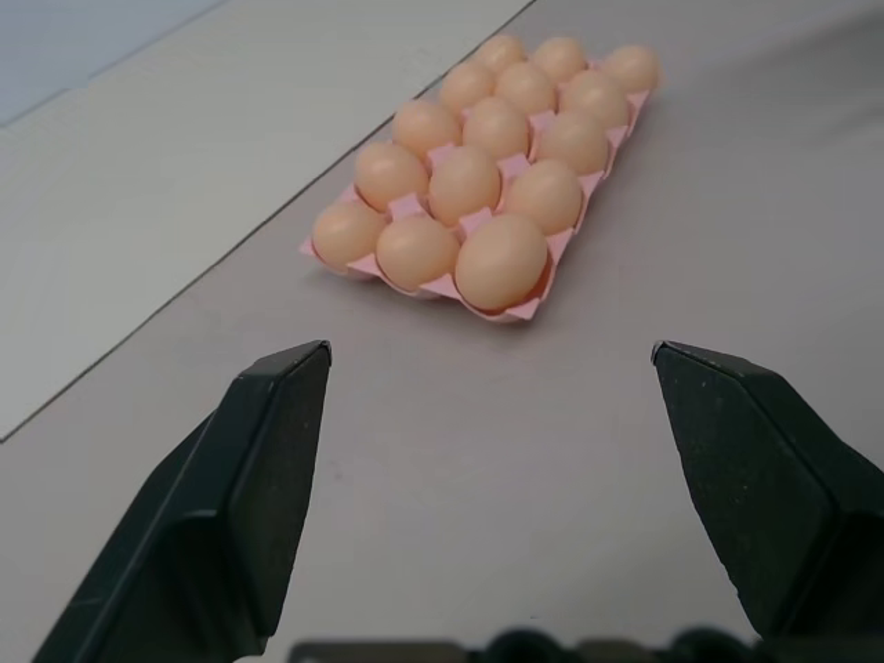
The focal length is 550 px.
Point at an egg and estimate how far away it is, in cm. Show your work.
Position in the image: (502, 258)
Endpoints: (465, 299), (537, 227)
Size in the image = sqrt((537 - 465)**2 + (299 - 227)**2) = 102 px
Real size ~ 4.8 cm
Depth = focal length * real size / size in the image = 550 * 4.8 / 102 = 25.9 cm
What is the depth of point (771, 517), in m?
0.070
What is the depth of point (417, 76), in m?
0.436
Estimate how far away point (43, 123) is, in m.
0.521
